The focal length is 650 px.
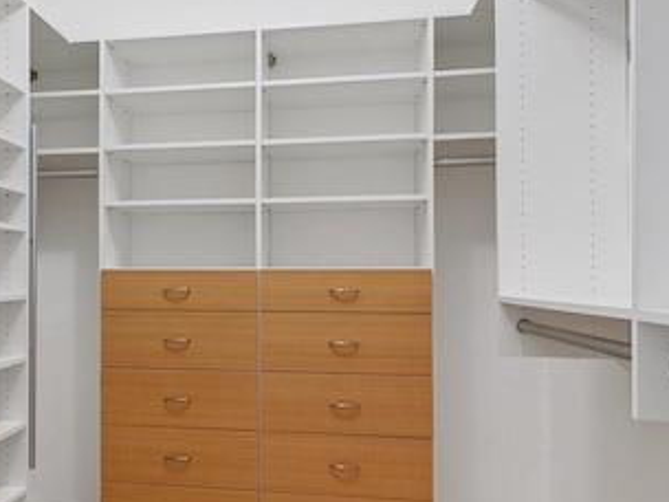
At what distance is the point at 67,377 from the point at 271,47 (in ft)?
5.86

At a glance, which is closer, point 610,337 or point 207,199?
point 610,337

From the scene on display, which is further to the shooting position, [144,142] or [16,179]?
[144,142]

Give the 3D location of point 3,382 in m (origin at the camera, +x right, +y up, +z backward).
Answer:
(-1.21, -0.48, -2.16)

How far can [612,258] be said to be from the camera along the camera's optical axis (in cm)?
194

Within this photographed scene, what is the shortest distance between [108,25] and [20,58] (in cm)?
95

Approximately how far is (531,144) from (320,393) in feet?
3.79

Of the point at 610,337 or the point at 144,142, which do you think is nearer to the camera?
the point at 610,337

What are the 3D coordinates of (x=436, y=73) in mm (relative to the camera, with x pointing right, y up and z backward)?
(359, 661, -2569)

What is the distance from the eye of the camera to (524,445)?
9.62 feet

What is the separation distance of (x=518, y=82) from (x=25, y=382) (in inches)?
75.1

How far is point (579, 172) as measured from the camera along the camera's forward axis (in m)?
1.97

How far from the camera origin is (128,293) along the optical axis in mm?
2535

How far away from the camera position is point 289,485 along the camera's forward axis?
248 cm

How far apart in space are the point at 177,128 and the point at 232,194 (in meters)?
0.41

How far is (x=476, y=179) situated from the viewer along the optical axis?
9.60ft

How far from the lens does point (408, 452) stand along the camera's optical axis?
8.13 feet

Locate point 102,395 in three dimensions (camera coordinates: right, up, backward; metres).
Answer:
(-0.96, -0.59, -2.51)

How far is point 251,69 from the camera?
2.91m

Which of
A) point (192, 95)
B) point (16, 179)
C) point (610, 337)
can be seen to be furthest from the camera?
point (192, 95)

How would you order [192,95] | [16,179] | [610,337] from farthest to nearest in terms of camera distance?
[192,95] > [16,179] > [610,337]

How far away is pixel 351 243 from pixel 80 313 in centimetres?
132

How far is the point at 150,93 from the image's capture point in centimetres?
258
